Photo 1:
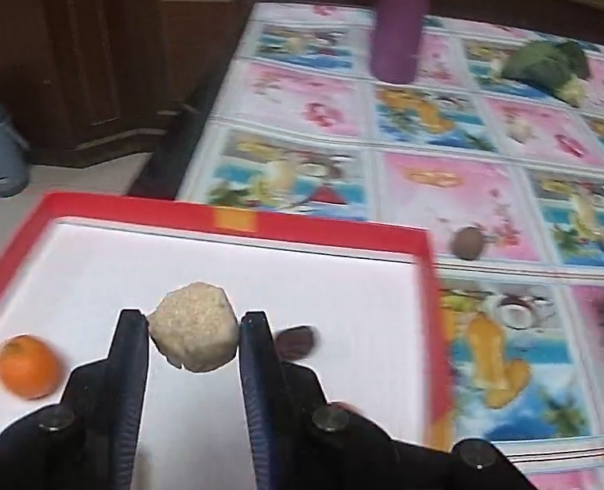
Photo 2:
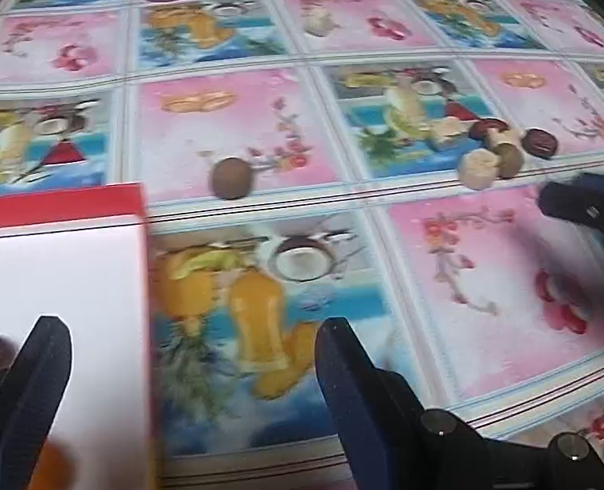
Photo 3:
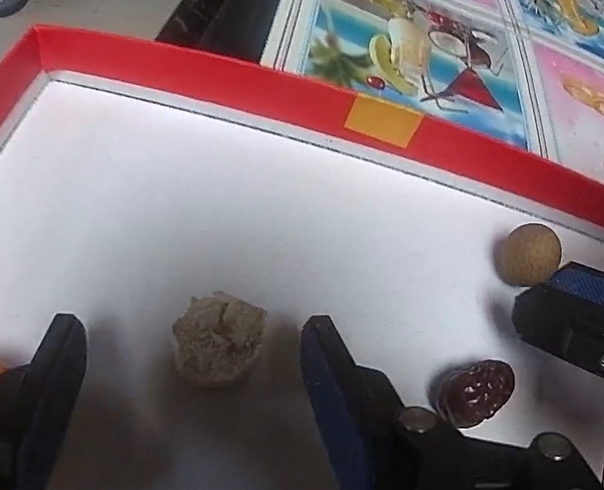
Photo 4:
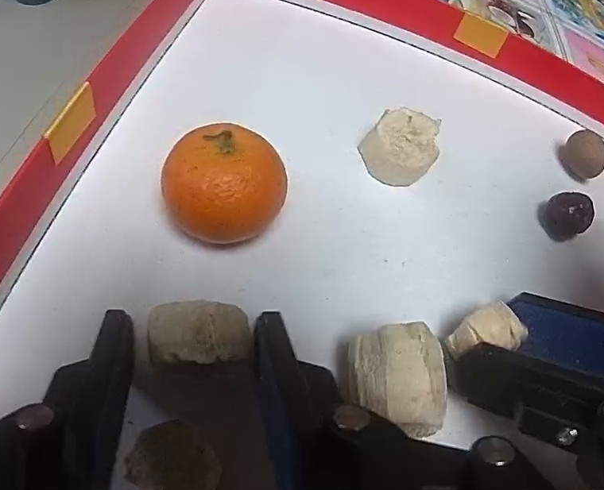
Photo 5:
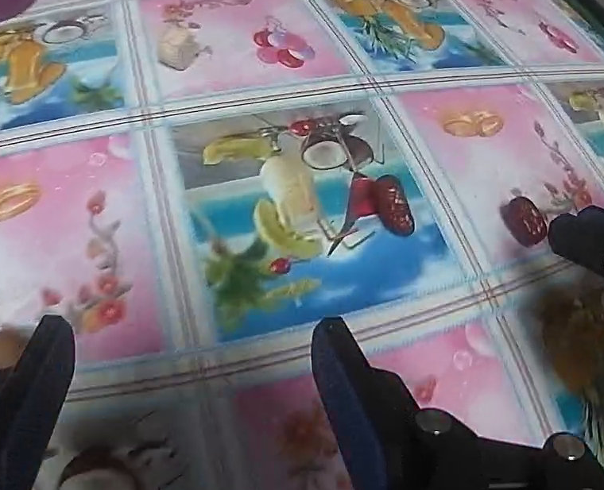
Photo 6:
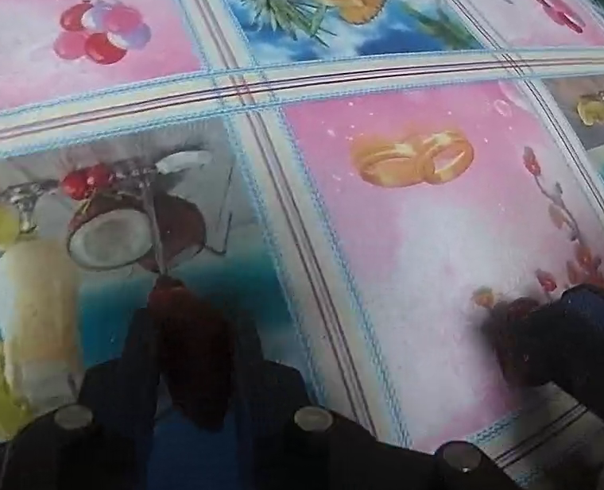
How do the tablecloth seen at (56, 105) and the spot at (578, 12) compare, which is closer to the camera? The tablecloth seen at (56, 105)
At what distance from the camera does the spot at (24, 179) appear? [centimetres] 14 cm
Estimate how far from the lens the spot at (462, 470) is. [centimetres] 7 cm
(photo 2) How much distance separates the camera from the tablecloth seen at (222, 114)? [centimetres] 33 cm
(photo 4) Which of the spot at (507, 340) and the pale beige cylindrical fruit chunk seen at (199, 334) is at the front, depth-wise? The pale beige cylindrical fruit chunk seen at (199, 334)
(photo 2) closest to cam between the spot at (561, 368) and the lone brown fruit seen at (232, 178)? The spot at (561, 368)
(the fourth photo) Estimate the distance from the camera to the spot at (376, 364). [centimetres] 12 cm
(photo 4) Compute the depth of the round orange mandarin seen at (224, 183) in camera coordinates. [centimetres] 12 cm
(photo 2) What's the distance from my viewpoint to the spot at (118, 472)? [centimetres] 17 cm
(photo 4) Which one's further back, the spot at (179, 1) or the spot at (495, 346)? The spot at (179, 1)
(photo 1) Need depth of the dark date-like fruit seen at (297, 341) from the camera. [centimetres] 25 cm
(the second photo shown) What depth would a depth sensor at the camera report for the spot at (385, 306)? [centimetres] 25 cm
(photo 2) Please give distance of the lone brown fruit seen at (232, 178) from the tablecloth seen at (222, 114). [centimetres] 8 cm
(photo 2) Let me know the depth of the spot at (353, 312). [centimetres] 24 cm
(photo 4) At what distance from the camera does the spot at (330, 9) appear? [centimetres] 22 cm
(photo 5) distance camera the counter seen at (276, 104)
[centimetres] 28 cm
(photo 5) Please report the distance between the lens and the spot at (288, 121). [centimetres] 27 cm
